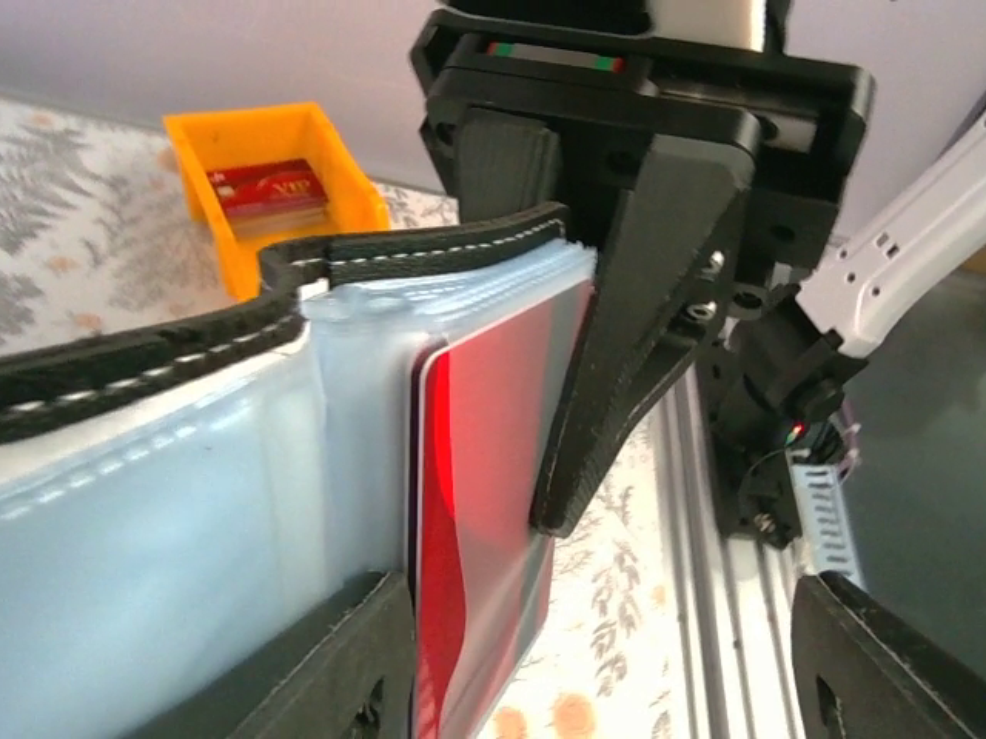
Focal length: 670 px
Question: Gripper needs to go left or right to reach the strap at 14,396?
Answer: left

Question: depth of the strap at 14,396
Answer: 1.9 in

